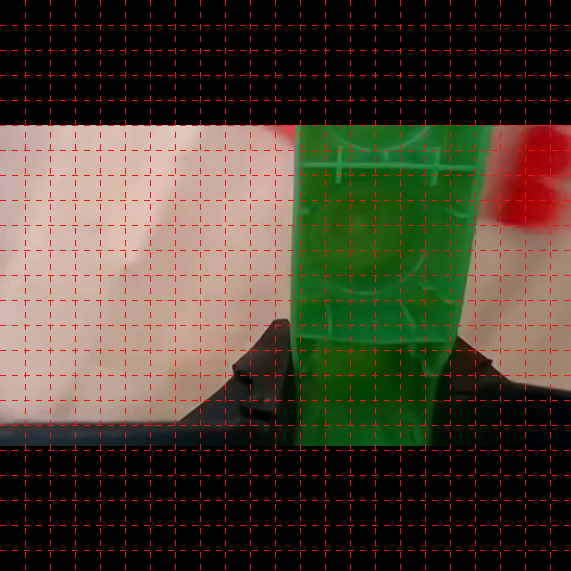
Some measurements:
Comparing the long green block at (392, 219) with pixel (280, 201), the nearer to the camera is the long green block at (392, 219).
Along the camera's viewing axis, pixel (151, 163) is 11 inches out.
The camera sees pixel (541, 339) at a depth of 11 inches.
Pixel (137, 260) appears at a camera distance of 12 inches.
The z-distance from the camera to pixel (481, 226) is 11 inches.
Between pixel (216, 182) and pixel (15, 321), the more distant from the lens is pixel (15, 321).
